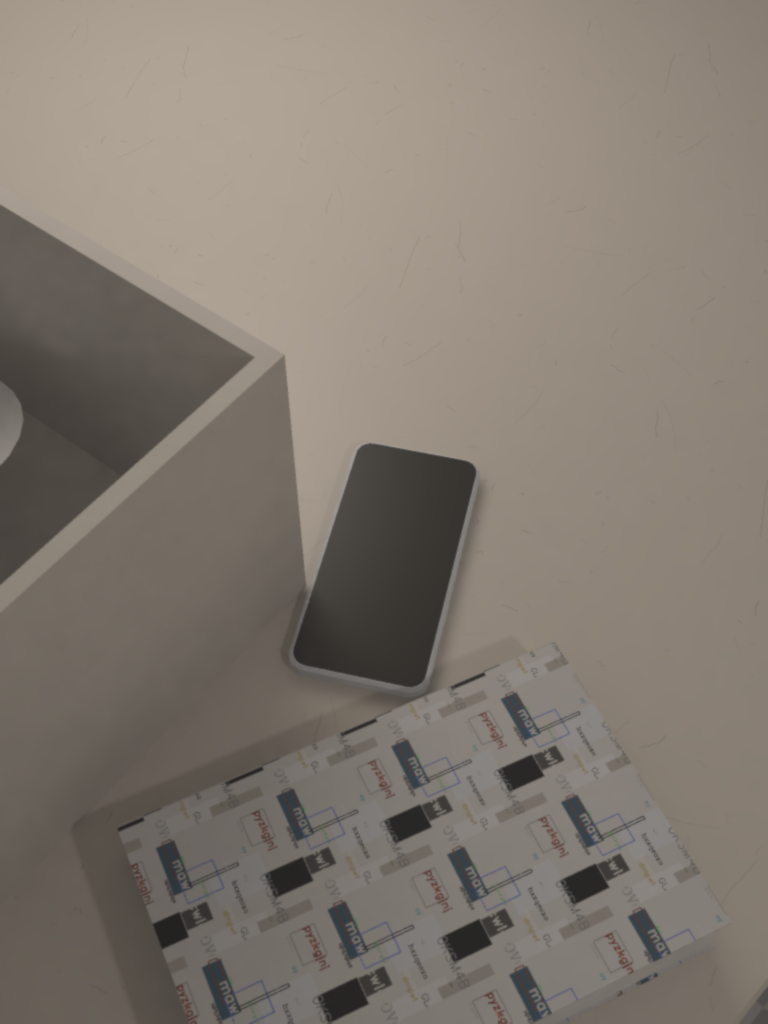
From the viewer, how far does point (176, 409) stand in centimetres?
59.6

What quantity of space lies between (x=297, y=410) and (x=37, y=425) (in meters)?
0.14

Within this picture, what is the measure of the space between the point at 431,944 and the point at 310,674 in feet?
0.49

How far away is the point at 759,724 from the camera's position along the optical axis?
61.2 centimetres

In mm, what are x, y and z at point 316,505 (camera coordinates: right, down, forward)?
(-35, -3, 686)

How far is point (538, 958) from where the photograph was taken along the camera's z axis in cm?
51.8

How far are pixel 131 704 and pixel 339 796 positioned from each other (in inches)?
3.87

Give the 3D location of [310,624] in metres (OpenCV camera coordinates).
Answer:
(-0.036, 0.054, 0.635)

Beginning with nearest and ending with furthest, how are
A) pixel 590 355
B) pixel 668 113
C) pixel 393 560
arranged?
pixel 393 560 → pixel 590 355 → pixel 668 113

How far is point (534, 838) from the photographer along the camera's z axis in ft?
1.79

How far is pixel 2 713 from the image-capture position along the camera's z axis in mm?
484

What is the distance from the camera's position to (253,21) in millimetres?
937

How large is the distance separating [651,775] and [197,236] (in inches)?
16.86

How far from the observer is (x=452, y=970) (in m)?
0.52

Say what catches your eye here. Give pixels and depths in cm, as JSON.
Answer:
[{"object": "phone", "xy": [386, 570], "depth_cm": 65.3}]

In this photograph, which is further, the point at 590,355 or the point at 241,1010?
the point at 590,355

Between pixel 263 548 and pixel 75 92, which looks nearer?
pixel 263 548

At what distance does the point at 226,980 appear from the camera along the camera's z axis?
1.683ft
